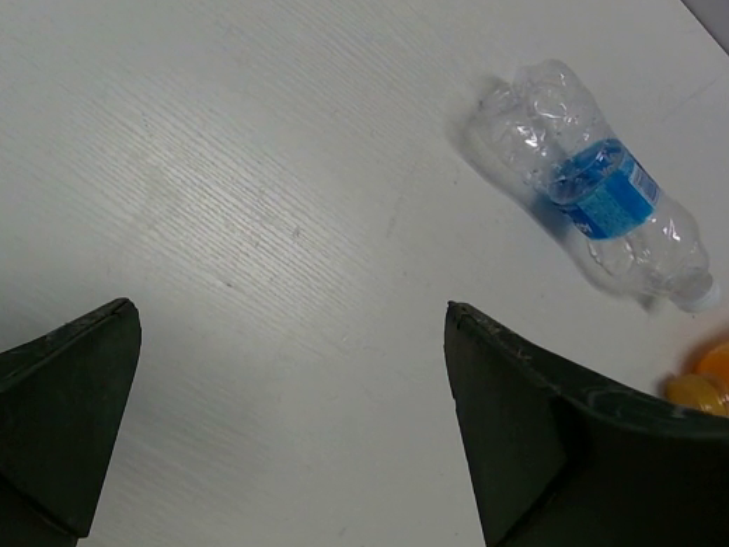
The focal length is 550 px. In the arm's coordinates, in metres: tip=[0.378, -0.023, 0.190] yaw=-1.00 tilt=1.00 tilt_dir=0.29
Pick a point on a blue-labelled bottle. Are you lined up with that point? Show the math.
Blue-labelled bottle: pixel (546, 128)
Where the gripper would land, going straight down: (181, 297)
Gap right in the picture ~ 0.231 m
Gap up in the picture ~ 0.111 m
Picture right, in the arm's axes = (cos(yaw), sin(yaw)) = (cos(-1.00), sin(-1.00)) = (0.540, -0.841)
Picture up, in the arm's axes = (-sin(yaw), cos(yaw)) = (0.841, 0.540)
Move = gap right * picture right + gap up * picture up = 0.231 * (0.540, -0.841) + 0.111 * (0.841, 0.540) = (0.218, -0.134) m
New position = tip + move = (0.378, -0.023) + (0.218, -0.134) = (0.596, -0.157) m
Length of the move = sqrt(0.218**2 + (-0.134)**2) = 0.256 m
Lined up (within 0.02 m)? 0.256 >= 0.02, so no
